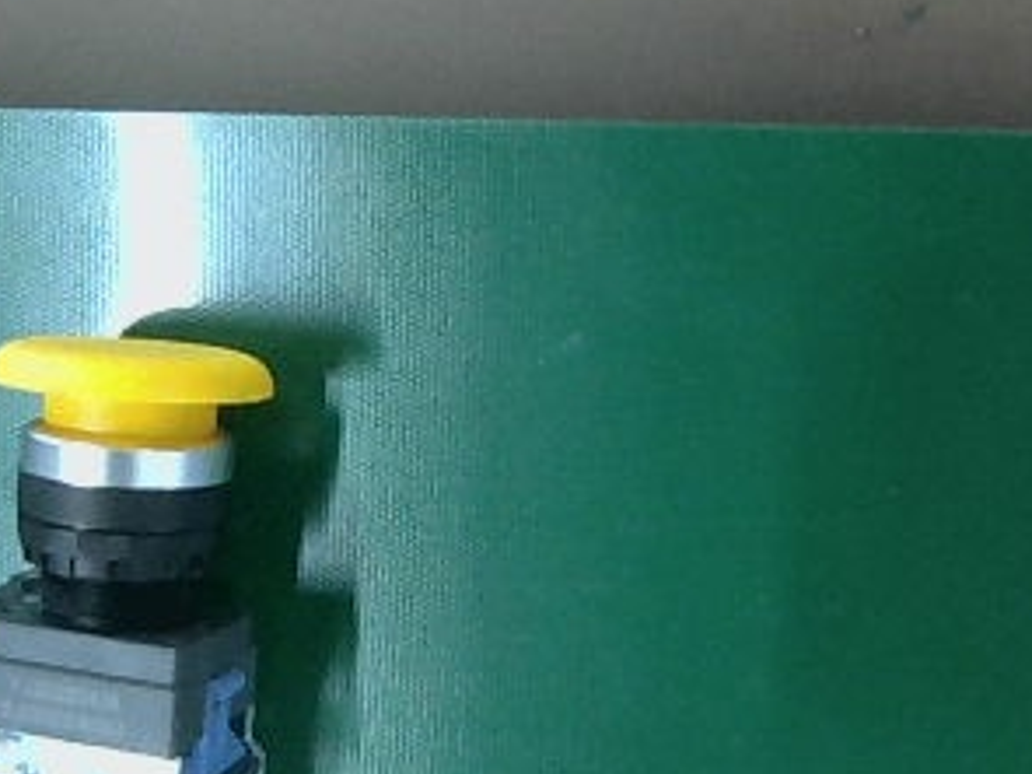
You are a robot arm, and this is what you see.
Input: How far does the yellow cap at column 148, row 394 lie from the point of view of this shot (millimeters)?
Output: About 228 mm from the camera.
